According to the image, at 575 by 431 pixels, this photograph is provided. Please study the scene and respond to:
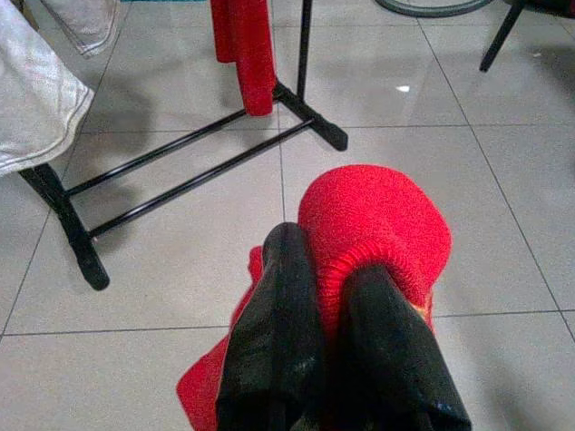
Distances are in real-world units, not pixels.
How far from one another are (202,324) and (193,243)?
6.66 inches

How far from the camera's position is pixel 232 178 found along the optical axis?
84.6 centimetres

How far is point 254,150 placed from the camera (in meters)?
0.893

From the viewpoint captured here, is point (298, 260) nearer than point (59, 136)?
Yes

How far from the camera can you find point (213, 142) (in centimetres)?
90.6

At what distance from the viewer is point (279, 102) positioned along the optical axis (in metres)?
1.001

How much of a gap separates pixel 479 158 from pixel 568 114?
348 millimetres

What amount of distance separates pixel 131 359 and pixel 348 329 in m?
0.675

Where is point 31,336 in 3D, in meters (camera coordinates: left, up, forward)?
(0.451, -0.212, 0.639)

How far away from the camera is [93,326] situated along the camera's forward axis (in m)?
0.656

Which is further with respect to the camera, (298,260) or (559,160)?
(559,160)

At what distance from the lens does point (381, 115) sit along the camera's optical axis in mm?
979

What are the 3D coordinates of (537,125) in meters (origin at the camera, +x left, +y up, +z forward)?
(-0.678, 0.244, 0.982)

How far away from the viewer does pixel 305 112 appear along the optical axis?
94.3 centimetres

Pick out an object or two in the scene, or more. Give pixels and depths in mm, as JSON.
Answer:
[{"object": "bunched red garment", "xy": [377, 216], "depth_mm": 84}]

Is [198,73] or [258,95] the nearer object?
[258,95]

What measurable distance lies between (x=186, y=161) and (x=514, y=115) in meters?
0.890

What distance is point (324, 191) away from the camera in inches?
3.94
